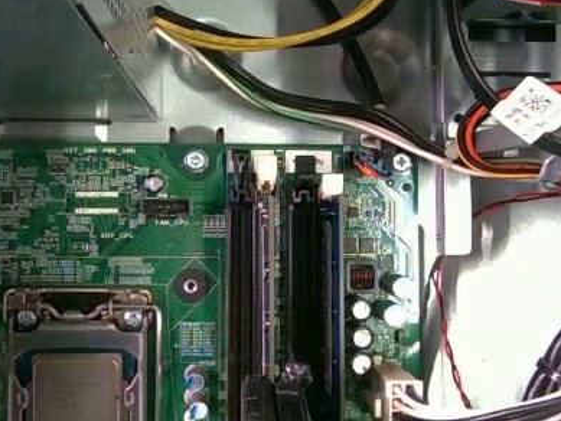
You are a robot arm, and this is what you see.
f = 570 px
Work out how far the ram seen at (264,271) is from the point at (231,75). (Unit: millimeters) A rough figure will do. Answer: 68 millimetres
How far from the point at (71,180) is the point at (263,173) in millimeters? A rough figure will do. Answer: 67 millimetres
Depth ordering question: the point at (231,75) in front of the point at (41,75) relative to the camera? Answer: no
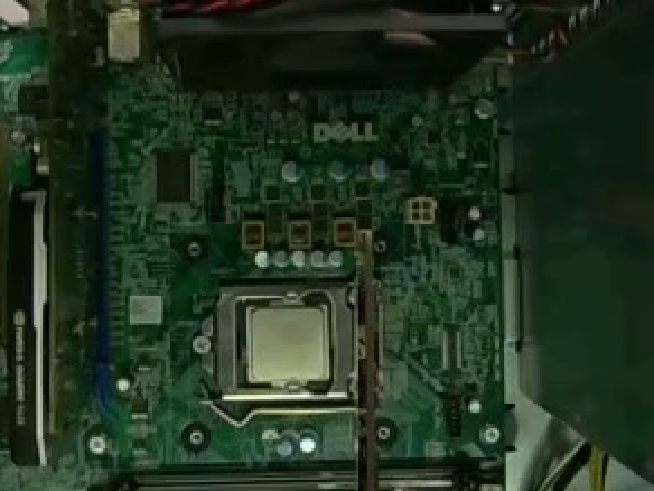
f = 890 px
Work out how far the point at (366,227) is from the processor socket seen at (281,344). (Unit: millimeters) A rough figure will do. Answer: 58 millimetres
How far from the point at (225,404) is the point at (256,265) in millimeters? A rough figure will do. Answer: 57 millimetres
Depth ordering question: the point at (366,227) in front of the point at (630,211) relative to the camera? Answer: no
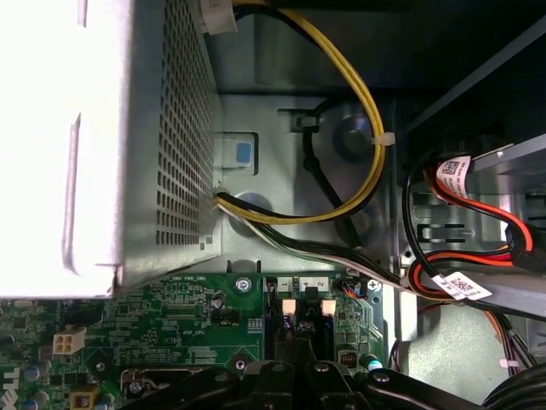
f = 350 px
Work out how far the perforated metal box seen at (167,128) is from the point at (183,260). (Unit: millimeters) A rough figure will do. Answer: 38 millimetres
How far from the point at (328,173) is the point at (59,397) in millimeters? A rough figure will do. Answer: 195 millimetres
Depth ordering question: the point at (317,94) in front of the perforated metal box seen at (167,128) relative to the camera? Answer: no
